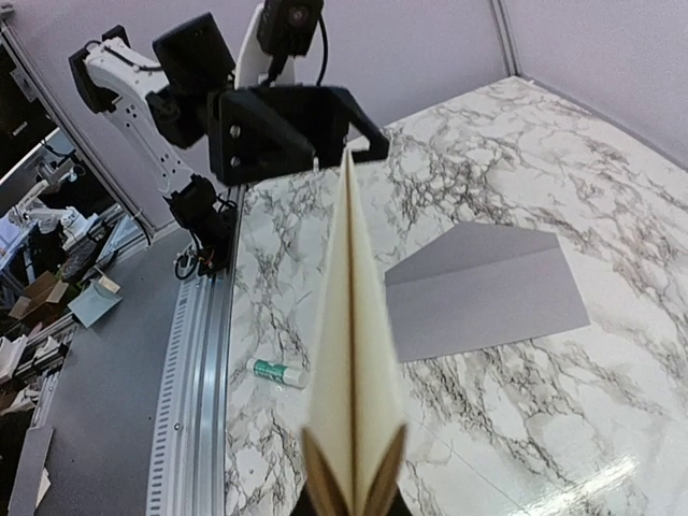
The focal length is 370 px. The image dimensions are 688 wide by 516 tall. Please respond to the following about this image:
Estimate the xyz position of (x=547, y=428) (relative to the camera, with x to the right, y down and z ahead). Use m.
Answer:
(0.182, 0.148, 0.259)

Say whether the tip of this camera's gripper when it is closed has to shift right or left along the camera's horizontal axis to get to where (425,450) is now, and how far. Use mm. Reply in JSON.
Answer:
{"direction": "right", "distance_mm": 79}

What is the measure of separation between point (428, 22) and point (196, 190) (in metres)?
0.620

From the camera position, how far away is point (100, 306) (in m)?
0.741

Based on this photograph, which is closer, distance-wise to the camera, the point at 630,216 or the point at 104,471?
the point at 630,216

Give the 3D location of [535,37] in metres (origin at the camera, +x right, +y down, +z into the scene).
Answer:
(0.431, -0.470, 0.621)

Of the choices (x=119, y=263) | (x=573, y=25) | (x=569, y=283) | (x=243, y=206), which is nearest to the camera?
(x=569, y=283)

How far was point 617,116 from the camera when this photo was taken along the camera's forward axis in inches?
19.44

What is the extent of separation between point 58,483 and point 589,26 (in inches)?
46.81

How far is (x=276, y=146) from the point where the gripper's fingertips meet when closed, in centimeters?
18.7

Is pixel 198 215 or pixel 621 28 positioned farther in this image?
pixel 198 215

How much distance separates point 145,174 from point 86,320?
0.379 m

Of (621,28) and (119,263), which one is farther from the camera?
(119,263)

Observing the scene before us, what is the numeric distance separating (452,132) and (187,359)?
0.607 m

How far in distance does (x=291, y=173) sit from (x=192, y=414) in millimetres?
379

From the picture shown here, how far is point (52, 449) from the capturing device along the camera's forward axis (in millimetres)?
484

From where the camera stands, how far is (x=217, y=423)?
408 mm

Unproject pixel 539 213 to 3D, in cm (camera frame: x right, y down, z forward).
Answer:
(26.5, -5.5, 43.1)

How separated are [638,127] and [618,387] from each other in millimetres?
464

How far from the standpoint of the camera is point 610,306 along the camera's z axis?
30.3 centimetres

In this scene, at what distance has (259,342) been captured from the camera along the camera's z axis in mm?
477

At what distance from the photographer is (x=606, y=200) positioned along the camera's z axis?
392 millimetres

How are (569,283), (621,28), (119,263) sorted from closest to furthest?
1. (569,283)
2. (621,28)
3. (119,263)

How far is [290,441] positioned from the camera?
354mm

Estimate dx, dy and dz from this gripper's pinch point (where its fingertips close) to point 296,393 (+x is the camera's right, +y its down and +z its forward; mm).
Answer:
(-45, 103, 304)

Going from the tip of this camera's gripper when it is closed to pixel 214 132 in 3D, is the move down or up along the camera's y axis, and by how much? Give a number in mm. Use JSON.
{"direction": "up", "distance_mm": 135}

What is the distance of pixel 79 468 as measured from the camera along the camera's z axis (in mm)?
431
